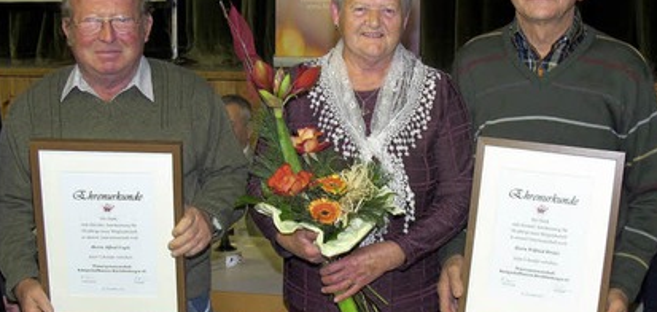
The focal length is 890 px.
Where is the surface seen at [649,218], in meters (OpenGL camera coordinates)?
(0.87, -0.17, -2.40)

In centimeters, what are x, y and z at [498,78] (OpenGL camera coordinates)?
(47, 21, -246)

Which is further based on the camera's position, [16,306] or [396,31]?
[16,306]

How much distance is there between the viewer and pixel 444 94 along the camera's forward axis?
2.42 m

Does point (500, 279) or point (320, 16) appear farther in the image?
point (320, 16)

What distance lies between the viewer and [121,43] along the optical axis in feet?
7.88

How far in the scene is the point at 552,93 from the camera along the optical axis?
7.90ft

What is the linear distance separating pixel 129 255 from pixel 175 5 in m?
5.28

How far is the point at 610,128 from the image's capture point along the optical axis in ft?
7.87

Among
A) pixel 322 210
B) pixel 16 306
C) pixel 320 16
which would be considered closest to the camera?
pixel 322 210

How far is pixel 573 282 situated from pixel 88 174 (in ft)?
4.32

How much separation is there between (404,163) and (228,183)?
1.67ft

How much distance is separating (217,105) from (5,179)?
2.02 feet

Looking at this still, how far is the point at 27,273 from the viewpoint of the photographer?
2423mm

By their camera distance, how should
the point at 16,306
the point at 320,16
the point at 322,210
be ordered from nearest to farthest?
the point at 322,210, the point at 16,306, the point at 320,16

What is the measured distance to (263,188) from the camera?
2.31m

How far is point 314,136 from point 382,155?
202 mm

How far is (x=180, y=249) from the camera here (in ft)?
7.73

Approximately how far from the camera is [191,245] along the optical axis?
2.37 m

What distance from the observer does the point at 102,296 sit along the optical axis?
7.95ft

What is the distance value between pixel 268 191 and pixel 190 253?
11.6 inches

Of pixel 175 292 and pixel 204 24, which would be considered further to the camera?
pixel 204 24

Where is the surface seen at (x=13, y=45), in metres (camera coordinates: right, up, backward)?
(-2.77, 0.97, -7.87)
